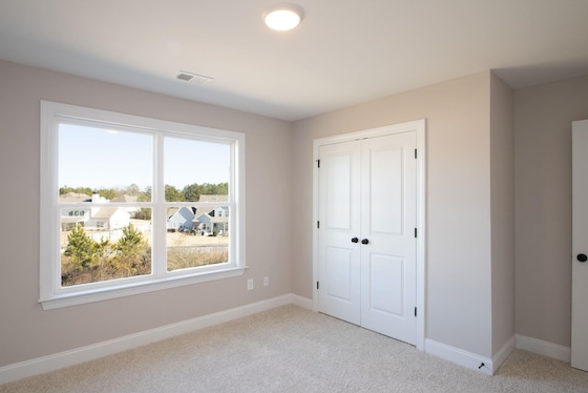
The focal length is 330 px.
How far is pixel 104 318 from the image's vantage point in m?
2.96

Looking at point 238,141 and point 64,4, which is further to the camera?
point 238,141

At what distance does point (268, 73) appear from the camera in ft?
9.35

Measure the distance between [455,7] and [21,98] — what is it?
3195mm

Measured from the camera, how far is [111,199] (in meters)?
3.15

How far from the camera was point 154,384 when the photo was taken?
8.22ft

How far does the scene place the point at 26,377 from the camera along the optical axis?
2.52 meters

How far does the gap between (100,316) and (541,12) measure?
399 cm

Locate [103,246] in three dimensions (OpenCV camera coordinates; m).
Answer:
(-1.84, 0.48, 3.09)

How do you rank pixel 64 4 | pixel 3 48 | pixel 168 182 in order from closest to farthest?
pixel 64 4
pixel 3 48
pixel 168 182

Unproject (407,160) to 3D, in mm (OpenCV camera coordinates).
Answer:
(1141, -363, 3360)

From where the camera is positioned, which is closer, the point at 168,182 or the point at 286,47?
the point at 286,47

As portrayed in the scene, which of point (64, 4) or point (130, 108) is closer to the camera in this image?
point (64, 4)

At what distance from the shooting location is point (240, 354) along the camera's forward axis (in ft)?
9.91

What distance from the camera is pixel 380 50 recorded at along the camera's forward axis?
246 centimetres

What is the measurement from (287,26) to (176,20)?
0.68m

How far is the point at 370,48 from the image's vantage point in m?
2.42

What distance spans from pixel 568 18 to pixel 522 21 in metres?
0.25

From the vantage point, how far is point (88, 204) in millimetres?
2977

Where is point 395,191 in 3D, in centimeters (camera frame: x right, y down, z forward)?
(105, -5, 346)

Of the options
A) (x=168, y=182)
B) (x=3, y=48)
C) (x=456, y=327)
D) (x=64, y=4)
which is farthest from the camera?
(x=168, y=182)

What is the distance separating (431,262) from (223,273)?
226 centimetres

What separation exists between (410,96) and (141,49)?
8.07ft
